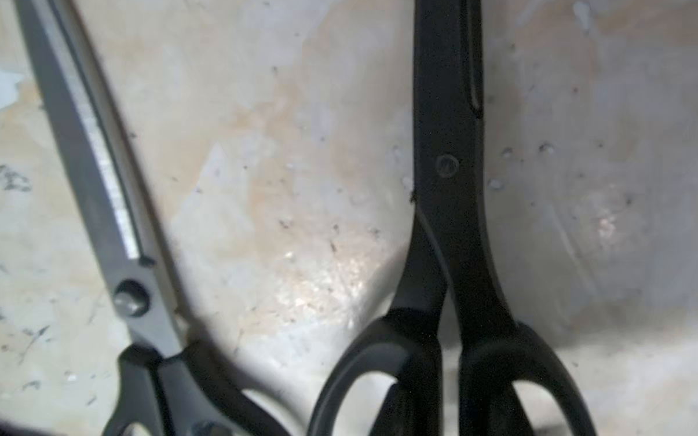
**Of the spot at pixel 558,65 and the spot at pixel 347,161, which sits deeper in the scene?**
spot at pixel 347,161

**Who's closer to the camera, the spot at pixel 592,329 or the spot at pixel 324,379?**
spot at pixel 592,329

**What's the range from the camera to the spot at pixel 557,332 (cm)? Number only.**
9.6

**Estimate how far the spot at pixel 324,379 lies from the spot at pixel 347,161 in the physical scene. Measure in cm. Number only.**
6.2

**Checking: how far is the spot at pixel 463,431 from my camera right now (cm)? Number only.**
8.2

**Checking: how far is the spot at pixel 389,17 from my camera right now (cm)? Number only.**
8.1

